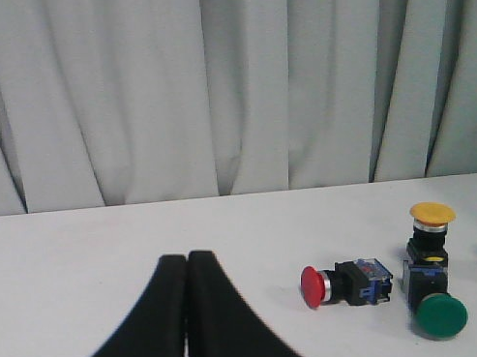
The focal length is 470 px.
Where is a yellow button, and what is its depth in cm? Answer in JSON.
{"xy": [432, 213], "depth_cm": 44.0}
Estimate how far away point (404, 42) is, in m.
0.59
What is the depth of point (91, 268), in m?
0.53
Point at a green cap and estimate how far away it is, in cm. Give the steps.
Position in the image: (442, 316)
Edge pixels: (424, 298), (458, 332)
Apparent span = sqrt((458 - 424)**2 + (332 - 298)**2) = 48 px
Physical span ~ 3.7 cm
Depth = focal length * physical span / apparent span = 470 * 3.7 / 48 = 36.2 cm
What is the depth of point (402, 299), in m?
0.44
